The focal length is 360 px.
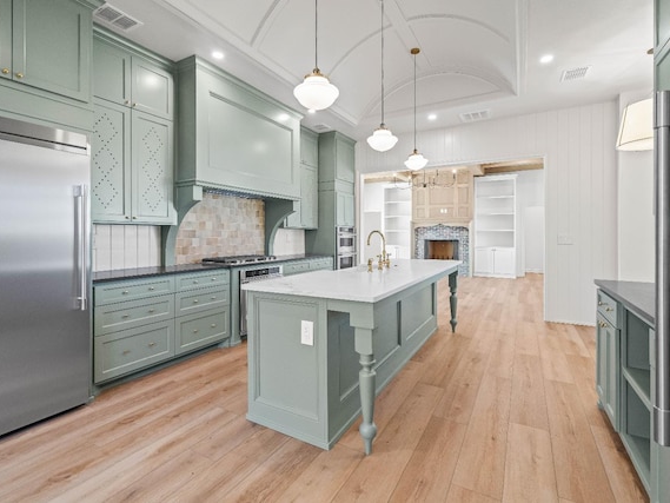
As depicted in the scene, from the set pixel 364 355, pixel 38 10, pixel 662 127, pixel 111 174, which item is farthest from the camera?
pixel 111 174

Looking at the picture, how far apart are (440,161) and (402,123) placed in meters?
0.86

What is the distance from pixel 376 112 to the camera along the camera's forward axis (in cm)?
539

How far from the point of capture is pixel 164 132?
3.45 meters

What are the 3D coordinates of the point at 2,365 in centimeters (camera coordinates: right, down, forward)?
(-190, 65, 202)

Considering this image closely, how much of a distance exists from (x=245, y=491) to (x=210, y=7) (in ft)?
11.1

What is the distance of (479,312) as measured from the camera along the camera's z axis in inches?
217

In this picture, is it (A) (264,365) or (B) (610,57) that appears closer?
(A) (264,365)

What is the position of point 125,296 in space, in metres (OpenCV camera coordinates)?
(-1.66, 0.35, 2.81)

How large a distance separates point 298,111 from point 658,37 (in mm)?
3862

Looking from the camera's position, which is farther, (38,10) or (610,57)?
(610,57)

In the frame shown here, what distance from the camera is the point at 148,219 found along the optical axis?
3.31m

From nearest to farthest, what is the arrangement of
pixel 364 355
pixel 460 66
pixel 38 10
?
pixel 364 355, pixel 38 10, pixel 460 66

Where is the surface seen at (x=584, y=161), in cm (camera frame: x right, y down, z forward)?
(324, -116, 469)

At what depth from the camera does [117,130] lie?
3.03m

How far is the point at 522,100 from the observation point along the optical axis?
14.9 feet

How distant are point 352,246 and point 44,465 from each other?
5081 mm

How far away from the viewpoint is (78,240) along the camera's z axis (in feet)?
7.67

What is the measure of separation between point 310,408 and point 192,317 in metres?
1.81

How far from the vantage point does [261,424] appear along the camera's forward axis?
2.24 m

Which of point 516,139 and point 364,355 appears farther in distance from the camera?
point 516,139

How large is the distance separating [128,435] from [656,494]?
2.58 m

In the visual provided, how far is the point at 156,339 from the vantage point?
306 cm
